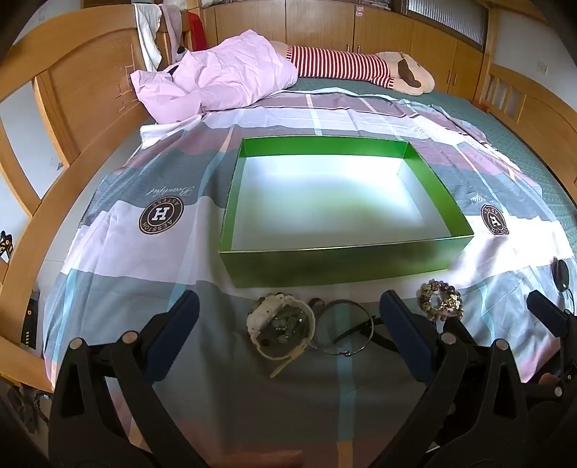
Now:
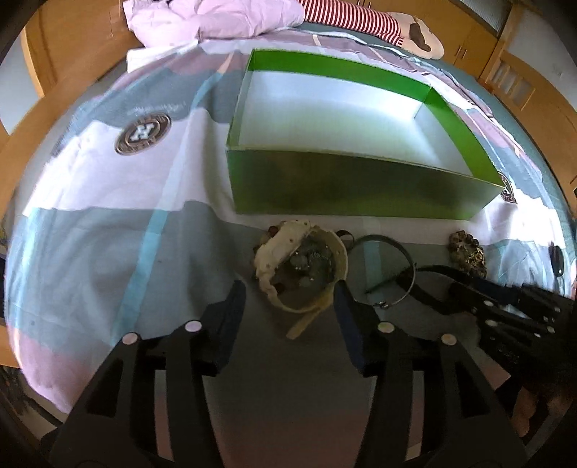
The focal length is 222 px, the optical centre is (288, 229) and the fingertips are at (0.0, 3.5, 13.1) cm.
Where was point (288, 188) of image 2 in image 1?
[273, 271]
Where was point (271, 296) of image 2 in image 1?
[258, 348]
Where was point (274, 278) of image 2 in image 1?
[260, 336]
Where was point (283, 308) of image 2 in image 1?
[266, 357]
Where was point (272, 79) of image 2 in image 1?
[263, 163]
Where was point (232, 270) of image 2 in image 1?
[231, 330]
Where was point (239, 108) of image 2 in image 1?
[231, 206]
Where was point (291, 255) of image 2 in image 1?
[270, 320]
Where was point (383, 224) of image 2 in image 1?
[352, 288]
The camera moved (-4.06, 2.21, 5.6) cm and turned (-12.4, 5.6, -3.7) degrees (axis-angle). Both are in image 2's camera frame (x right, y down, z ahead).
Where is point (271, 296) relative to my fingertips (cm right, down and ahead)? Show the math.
Same point in image 1: (258, 348)
Lens distortion: too large to triangulate
Estimated depth: about 14.3 cm
Right of the camera: about -1.1 cm
Down from the camera: about 4.5 cm
From the fingertips = (right, down, depth) - fingertips = (-1.1, 4.5, 14.3) - (0.0, 3.5, 13.1) = (-1.1, 1.0, 1.2) cm
Would the fingertips close on that exact spot? maybe
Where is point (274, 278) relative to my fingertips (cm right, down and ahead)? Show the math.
Same point in image 1: (260, 336)
Lens distortion: small
With the camera's turn undone = (260, 336) rotated by (12.4, -5.6, 3.7) degrees = (235, 280)
Shift in x = 235 - 274 = -39 px
Pixels from centre = 235 - 288 = -53 px
Depth = (focal length * move right - pixels from centre * move ahead) / shift = (222 * (-4.06) - (-53) * 5.6) / (-39) = (-901.32 - (-296.8)) / (-39) = -604.52 / (-39) = 15.5 cm
Right of the camera = (x - centre x) * depth / focal length = (274 - 288) * 15.5 / 222 = -1.0 cm
Down from the camera = (y - centre y) * depth / focal length = (278 - 229) * 15.5 / 222 = 3.4 cm
From the fingertips = (right, down, depth) - fingertips = (-1.0, 3.4, 15.5) - (0.0, 3.5, 13.1) = (-1.0, -0.1, 2.4) cm
Would the fingertips close on that exact spot? no
